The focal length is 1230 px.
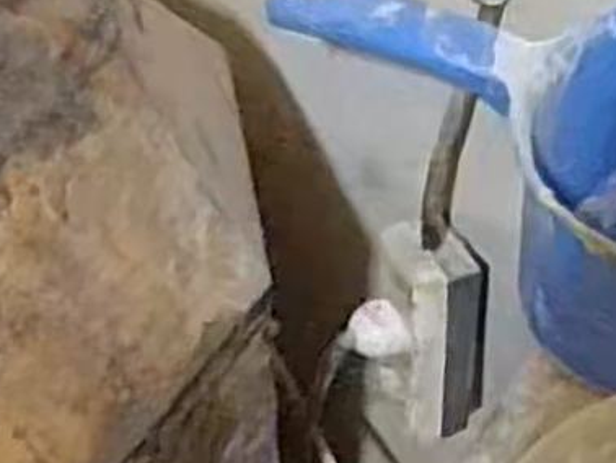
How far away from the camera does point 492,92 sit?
0.501 metres

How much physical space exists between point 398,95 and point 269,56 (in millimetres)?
79

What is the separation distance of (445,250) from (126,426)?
288 millimetres

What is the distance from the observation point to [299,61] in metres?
0.712

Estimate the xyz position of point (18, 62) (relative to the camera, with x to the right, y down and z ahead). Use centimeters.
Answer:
(-10.8, -6.3, 46.1)

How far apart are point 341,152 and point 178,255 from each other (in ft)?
0.907

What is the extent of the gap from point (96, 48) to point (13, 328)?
0.110m

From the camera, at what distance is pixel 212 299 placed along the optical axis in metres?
0.491

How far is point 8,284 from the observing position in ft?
1.423

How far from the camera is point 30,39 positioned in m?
0.468

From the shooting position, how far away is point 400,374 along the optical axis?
2.391 ft

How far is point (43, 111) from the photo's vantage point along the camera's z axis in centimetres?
44.7

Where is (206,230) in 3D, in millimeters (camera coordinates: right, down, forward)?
(-40, 0, 488)

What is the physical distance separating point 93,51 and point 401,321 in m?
0.302

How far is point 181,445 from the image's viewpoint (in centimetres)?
50.9

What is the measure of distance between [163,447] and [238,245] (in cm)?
8.7

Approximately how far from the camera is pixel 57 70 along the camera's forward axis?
0.458m

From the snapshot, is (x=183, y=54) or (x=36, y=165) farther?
(x=183, y=54)

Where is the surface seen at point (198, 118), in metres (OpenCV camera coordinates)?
(-0.046, -0.047, 0.513)
